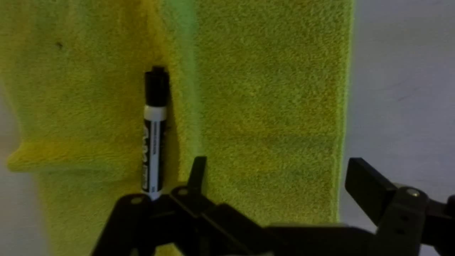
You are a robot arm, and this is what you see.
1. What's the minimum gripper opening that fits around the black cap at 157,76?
19 mm
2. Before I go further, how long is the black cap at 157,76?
31 mm
